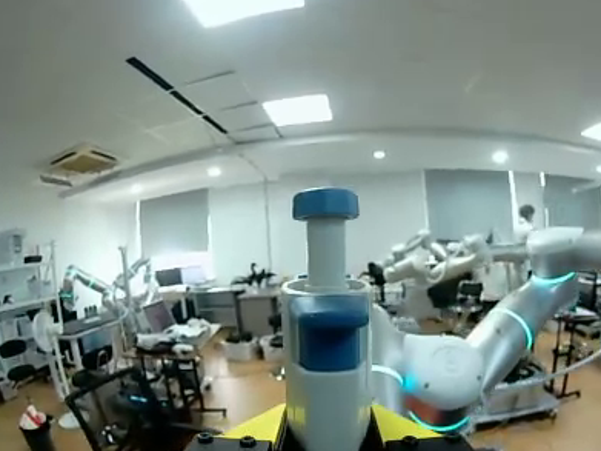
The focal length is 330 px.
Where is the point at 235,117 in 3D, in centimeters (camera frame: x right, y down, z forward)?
(-65.9, -111.2, 317.1)

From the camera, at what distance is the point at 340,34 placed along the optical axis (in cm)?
188.2

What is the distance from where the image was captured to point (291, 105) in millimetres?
2912

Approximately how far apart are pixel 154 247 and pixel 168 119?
11.485 feet

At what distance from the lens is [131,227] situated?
5.97 m

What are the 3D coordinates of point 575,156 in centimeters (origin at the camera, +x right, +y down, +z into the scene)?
(398.3, -127.4, 350.9)

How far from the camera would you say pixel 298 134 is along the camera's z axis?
3.81m

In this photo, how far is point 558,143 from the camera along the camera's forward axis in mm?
3342

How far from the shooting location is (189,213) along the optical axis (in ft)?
18.65

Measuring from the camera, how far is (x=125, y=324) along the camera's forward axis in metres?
2.45

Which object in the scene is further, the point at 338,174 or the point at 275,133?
the point at 338,174

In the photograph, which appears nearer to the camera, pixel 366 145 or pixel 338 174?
pixel 366 145

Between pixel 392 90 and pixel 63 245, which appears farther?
pixel 63 245

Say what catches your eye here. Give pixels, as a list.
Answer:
- pipette (326,364)

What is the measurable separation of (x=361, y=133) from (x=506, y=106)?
168.5 cm

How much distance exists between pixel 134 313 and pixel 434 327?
394.0 centimetres

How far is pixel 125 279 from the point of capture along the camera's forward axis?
2723 mm

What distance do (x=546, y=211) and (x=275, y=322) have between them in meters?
5.05
